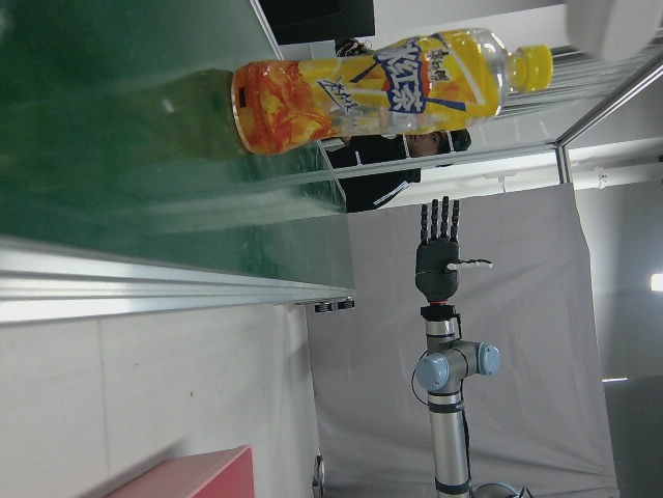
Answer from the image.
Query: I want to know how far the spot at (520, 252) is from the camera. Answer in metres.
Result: 1.556 metres.
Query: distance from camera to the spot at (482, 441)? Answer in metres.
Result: 1.522 metres.
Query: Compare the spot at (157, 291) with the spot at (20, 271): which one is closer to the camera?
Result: The spot at (20, 271).
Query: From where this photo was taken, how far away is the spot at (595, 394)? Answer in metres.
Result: 1.502 metres.
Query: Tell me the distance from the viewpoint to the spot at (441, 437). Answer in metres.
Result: 1.085 metres.
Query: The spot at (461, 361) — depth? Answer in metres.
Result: 1.112 metres.
